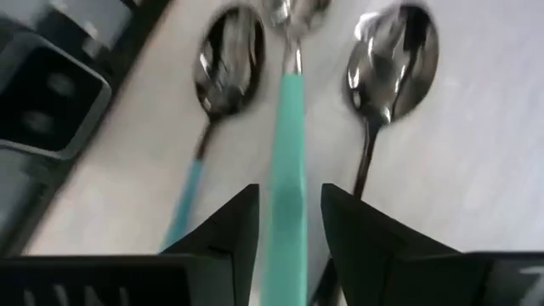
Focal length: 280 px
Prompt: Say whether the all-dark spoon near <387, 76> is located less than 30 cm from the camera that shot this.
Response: Yes.

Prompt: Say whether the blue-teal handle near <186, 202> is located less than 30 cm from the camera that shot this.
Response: Yes.

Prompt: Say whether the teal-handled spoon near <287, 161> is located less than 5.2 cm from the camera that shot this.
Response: No.

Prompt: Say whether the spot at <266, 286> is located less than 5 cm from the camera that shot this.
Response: No.

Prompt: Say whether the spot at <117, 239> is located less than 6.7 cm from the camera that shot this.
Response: No.

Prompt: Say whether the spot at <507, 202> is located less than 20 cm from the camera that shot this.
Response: Yes.

